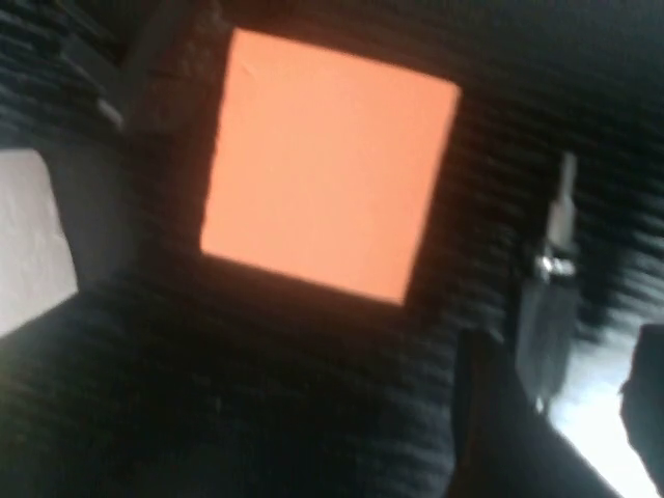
From the camera, how far is the point at 239,156? Answer in a sentence.
That's 17.5 cm.
I'd like the distance from the camera to the point at 356,267. Tell me briefly.
Estimated at 17.7 cm.
What's the distance to the point at 312,305 from the camera position? Tell me briefly.
18.1 cm, roughly.
How far away from the viewer does the point at 388,191 sit? Tell me briefly.
Estimated at 17.2 cm.
